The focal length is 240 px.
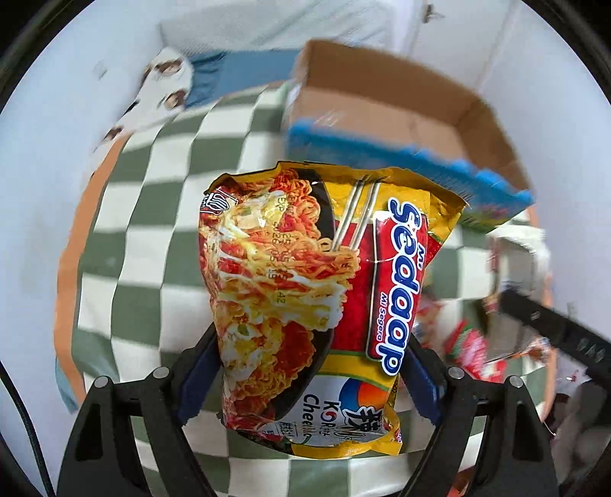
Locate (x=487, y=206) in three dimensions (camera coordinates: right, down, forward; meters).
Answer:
(0.217, -0.064, 0.220)

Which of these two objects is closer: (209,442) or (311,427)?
(311,427)

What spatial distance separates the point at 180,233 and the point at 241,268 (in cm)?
19.1

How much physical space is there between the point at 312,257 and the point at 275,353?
0.04m

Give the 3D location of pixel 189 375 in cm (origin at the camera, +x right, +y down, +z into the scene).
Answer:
(-4.3, 4.2, 6.7)

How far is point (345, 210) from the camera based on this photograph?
0.08 metres

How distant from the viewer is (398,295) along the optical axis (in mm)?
77

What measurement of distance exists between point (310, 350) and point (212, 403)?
0.19 meters

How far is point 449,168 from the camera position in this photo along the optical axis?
0.582 ft

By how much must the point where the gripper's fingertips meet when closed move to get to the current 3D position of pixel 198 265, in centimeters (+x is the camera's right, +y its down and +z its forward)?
(-11.2, -2.8, 8.7)

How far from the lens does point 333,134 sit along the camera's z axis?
0.16m

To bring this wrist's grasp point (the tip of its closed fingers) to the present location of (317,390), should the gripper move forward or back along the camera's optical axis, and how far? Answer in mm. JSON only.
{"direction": "back", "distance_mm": 57}

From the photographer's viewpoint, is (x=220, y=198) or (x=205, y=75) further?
(x=205, y=75)

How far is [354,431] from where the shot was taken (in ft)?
0.25

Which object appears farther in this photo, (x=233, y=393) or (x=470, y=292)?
(x=470, y=292)

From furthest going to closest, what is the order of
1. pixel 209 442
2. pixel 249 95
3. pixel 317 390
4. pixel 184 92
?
pixel 184 92, pixel 249 95, pixel 209 442, pixel 317 390

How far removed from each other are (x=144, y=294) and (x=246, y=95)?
12.31 inches

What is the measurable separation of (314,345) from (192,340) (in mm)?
182

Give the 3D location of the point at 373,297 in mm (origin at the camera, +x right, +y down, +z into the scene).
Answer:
(21, 13, 75)

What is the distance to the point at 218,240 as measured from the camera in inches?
3.24

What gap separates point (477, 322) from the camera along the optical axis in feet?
0.74

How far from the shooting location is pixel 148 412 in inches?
1.80

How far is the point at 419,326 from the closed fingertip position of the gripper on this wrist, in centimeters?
15.4

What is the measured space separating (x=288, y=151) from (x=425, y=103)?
1.080 feet

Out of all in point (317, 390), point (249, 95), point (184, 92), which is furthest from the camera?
point (184, 92)

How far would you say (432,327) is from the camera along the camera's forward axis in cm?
22.3

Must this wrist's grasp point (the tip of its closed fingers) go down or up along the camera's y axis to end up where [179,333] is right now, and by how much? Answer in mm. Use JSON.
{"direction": "down", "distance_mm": 41}
